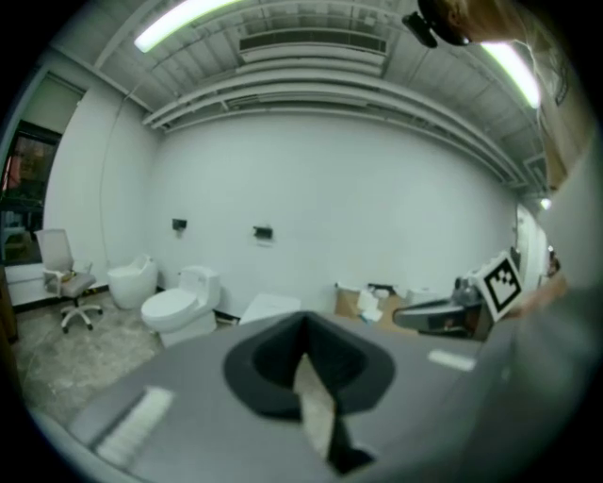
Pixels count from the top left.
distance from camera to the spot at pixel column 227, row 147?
136.3 cm
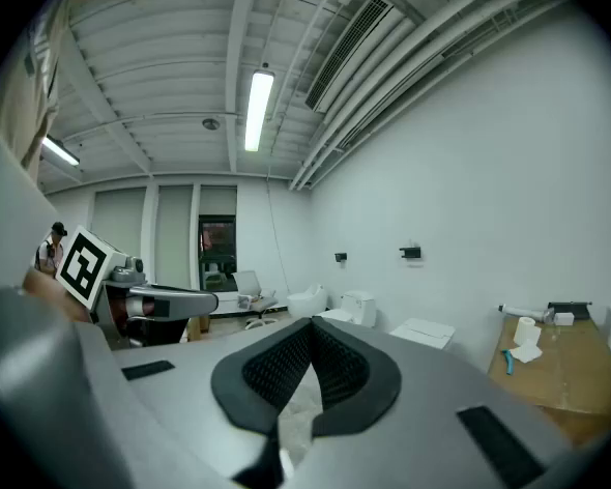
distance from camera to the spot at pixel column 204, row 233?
270.5 cm
